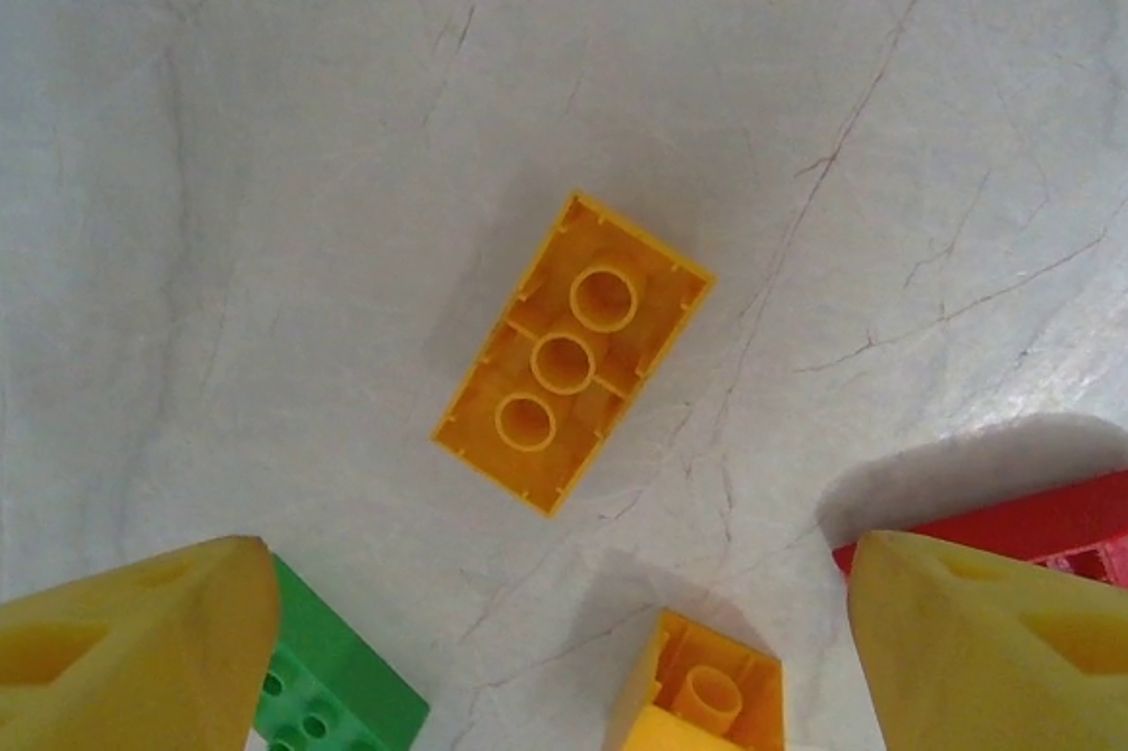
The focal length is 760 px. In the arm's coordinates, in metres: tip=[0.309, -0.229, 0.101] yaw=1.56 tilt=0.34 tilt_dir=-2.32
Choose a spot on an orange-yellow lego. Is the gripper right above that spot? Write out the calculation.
Orange-yellow lego: at (606, 297)
Spot straight below the gripper: (636, 401)
Offset right in the image ≈ -0.006 m
Offset up in the image ≈ 0.019 m
Image right, in the arm's axes = (cos(yaw), sin(yaw)) = (cos(1.56), sin(1.56)) = (0.011, 1.000)
Image up, in the arm's axes = (-sin(yaw), cos(yaw)) = (-1.000, 0.011)
Move = offset right × image right + offset up × image up = -0.006 × (0.011, 1.000) + 0.019 × (-1.000, 0.011) = (-0.019, -0.006) m
Target = tip + move = (0.309, -0.229) + (-0.019, -0.006) = (0.290, -0.235) m
Length of the move = √((-0.019)² + (-0.006)²) = 0.01992 m
Lined up (within 0.02 m)? 0.01992 < 0.02, so yes
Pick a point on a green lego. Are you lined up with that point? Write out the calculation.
Green lego: at (329, 697)
Spot straight below the gripper: (636, 401)
Offset right in the image ≈ -0.082 m
Offset up in the image ≈ -0.095 m
Image right, in the arm's axes = (cos(yaw), sin(yaw)) = (cos(1.56), sin(1.56)) = (0.011, 1.000)
Image up, in the arm's axes = (-sin(yaw), cos(yaw)) = (-1.000, 0.011)
Move = offset right × image right + offset up × image up = -0.082 × (0.011, 1.000) + (-0.095) × (-1.000, 0.011) = (0.094, -0.083) m
Target = tip + move = (0.309, -0.229) + (0.094, -0.083) = (0.403, -0.312) m
Length of the move = √(0.094² + (-0.083)²) = 0.125 m
Lined up (within 0.02 m)? 0.125 ≥ 0.02, so no
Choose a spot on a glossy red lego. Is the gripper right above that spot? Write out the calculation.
Glossy red lego: at (1109, 529)
Spot straight below the gripper: (636, 401)
Offset right in the image ≈ 0.086 m
Offset up in the image ≈ -0.019 m
Image right, in the arm's axes = (cos(yaw), sin(yaw)) = (cos(1.56), sin(1.56)) = (0.011, 1.000)
Image up, in the arm's axes = (-sin(yaw), cos(yaw)) = (-1.000, 0.011)
Move = offset right × image right + offset up × image up = 0.086 × (0.011, 1.000) + (-0.019) × (-1.000, 0.011) = (0.020, 0.086) m
Target = tip + move = (0.309, -0.229) + (0.020, 0.086) = (0.329, -0.143) m
Length of the move = √(0.020² + 0.086²) = 0.088 m
Lined up (within 0.02 m)? 0.088 ≥ 0.02, so no
